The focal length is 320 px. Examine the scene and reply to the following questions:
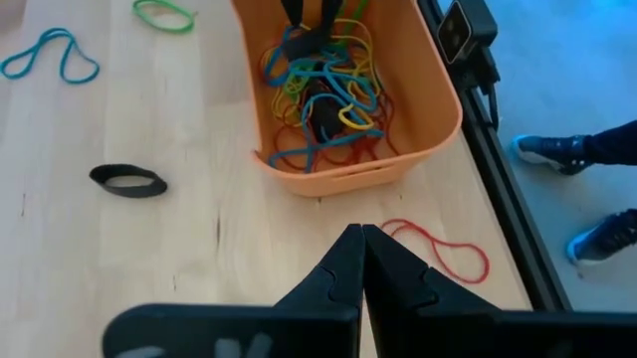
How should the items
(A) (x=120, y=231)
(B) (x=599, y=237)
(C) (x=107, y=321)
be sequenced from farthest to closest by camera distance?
1. (B) (x=599, y=237)
2. (A) (x=120, y=231)
3. (C) (x=107, y=321)

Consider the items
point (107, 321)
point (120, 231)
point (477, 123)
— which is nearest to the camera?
point (107, 321)

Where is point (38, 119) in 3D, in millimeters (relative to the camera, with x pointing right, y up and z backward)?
(-271, 60, -305)

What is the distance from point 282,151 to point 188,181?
0.086 m

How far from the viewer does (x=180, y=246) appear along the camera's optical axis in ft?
0.860

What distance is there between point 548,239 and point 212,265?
113.7 cm

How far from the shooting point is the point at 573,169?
105.0 centimetres

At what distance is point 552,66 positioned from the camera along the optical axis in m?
1.301

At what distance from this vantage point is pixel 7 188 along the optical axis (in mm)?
280

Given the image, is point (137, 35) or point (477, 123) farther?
point (137, 35)

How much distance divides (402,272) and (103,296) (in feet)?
0.877

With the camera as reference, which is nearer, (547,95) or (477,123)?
(477,123)

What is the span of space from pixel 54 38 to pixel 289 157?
294mm

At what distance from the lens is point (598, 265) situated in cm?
97.3

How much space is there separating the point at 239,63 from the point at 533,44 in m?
1.483

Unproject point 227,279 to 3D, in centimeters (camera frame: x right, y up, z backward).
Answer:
(-7.4, -7.7, -25.3)

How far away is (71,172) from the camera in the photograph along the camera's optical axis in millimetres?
285

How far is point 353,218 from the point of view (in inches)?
10.66

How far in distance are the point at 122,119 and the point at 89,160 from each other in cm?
4.8

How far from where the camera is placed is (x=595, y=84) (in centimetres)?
126.6

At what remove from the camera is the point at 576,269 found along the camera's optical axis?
97.0 centimetres

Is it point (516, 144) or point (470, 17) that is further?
point (516, 144)

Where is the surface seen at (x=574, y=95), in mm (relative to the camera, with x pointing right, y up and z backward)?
(990, 338, -1246)
